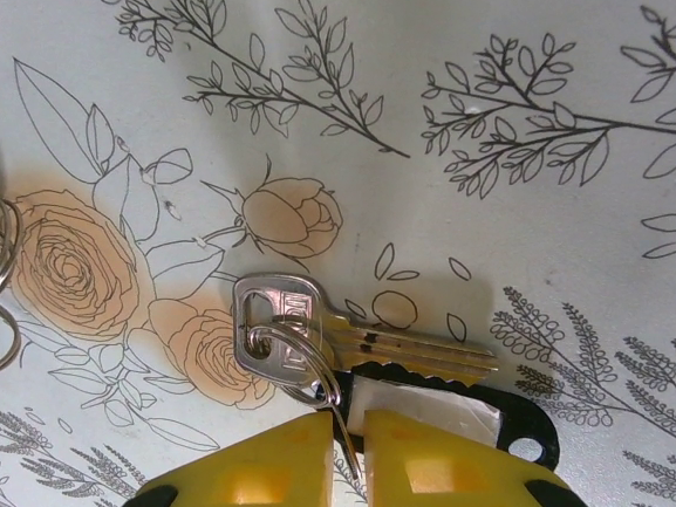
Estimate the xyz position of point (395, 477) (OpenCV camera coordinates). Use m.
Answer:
(0.008, 0.032, 0.065)

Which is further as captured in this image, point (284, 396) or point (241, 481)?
point (284, 396)

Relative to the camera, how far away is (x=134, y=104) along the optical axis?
0.085m

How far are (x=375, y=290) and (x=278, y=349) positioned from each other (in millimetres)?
26

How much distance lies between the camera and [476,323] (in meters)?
0.084

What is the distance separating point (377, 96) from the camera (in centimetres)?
7.3

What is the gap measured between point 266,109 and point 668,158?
63mm

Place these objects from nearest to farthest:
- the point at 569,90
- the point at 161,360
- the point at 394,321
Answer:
the point at 569,90
the point at 394,321
the point at 161,360

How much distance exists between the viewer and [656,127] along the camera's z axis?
65mm

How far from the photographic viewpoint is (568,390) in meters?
0.085

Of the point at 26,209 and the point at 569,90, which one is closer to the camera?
the point at 569,90

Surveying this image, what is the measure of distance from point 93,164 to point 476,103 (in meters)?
0.074

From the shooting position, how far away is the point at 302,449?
2.89 inches

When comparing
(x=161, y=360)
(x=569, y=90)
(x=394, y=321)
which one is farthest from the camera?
(x=161, y=360)

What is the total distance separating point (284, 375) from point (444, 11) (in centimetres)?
7.5

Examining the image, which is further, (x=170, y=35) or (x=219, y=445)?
(x=219, y=445)

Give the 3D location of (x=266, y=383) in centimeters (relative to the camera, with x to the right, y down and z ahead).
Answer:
(-1.6, 2.9, 10.3)

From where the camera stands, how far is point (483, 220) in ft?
0.251

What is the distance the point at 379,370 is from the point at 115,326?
0.064 meters

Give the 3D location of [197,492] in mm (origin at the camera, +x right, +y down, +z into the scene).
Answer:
(-19, 33, 62)

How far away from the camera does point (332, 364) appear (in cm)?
9.4

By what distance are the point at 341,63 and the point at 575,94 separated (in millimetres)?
35

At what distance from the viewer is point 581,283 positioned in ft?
0.251
